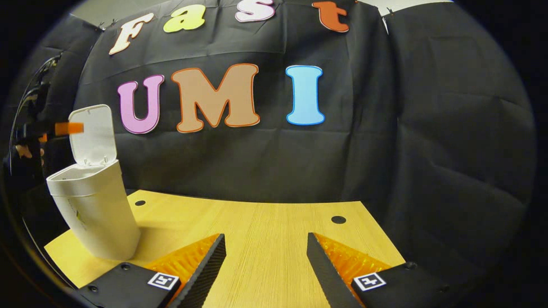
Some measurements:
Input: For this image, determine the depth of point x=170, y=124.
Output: Approximately 27.0 in.
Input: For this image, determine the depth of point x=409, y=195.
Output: Approximately 26.0 in.
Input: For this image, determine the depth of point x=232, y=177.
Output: Approximately 29.3 in.
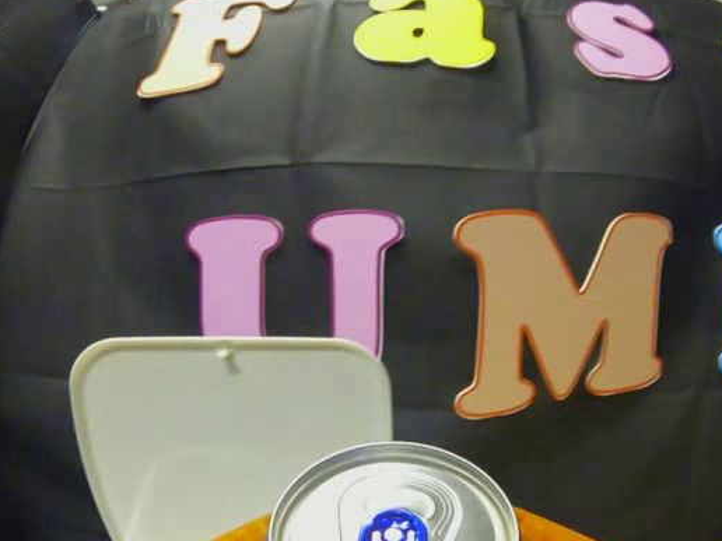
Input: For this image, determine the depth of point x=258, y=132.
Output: Approximately 25.1 in.
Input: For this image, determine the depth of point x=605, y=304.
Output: Approximately 21.1 in.
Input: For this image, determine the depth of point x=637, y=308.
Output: Approximately 21.0 in.
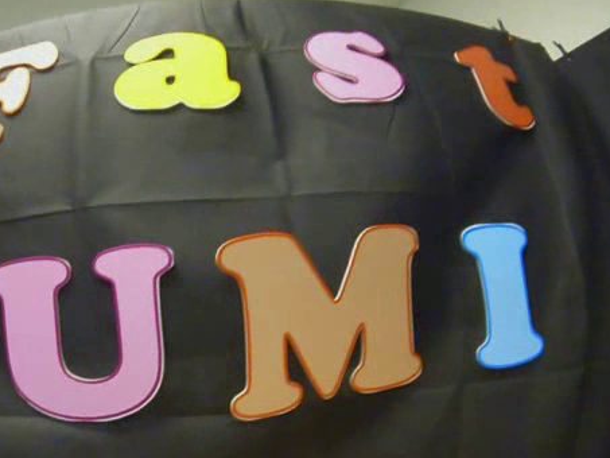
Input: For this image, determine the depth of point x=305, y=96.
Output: Approximately 30.3 in.
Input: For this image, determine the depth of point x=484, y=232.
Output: Approximately 28.6 in.
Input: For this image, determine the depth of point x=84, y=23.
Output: Approximately 30.7 in.
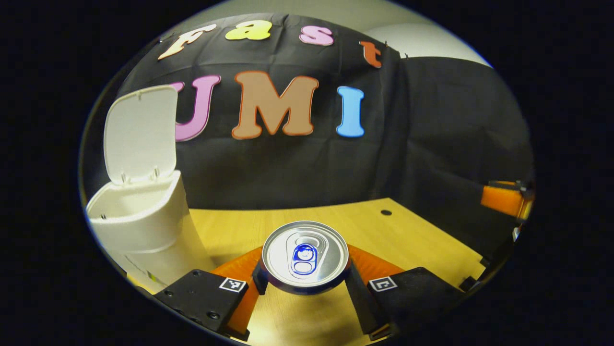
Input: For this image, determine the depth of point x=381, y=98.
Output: Approximately 24.0 in.
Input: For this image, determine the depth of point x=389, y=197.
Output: Approximately 33.7 in.
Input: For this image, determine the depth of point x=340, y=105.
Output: Approximately 23.4 in.
